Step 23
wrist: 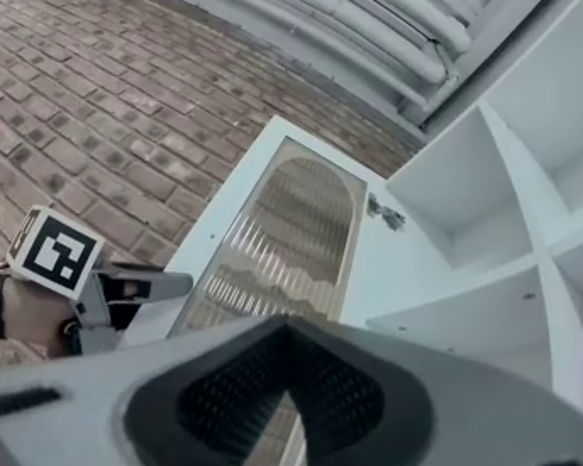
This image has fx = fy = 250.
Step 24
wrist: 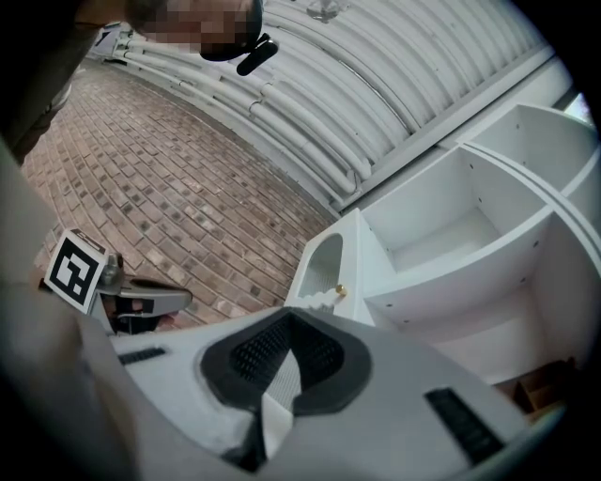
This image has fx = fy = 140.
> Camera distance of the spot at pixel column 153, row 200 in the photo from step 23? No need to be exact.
~475 mm.
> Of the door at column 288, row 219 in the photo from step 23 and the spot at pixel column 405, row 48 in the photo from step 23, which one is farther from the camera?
The spot at pixel column 405, row 48 in the photo from step 23.
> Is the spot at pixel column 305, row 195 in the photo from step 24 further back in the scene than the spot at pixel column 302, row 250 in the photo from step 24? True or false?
True.
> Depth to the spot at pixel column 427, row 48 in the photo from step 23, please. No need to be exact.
~929 mm.
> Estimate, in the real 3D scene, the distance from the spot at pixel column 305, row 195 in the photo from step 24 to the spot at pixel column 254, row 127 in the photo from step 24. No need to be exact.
~650 mm.
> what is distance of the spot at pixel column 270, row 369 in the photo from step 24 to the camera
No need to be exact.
~76 mm.
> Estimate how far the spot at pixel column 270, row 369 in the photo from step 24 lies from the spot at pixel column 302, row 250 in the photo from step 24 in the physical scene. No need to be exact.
~745 mm.
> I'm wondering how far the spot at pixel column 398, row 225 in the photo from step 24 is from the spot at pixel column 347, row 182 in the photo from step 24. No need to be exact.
~635 mm.
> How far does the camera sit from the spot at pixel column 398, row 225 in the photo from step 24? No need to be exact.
~446 mm.
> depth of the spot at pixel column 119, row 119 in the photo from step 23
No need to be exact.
~501 mm.
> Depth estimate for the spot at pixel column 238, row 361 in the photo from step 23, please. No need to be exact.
~81 mm.
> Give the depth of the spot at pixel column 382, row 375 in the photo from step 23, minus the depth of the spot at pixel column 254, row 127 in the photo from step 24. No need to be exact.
-787 mm.
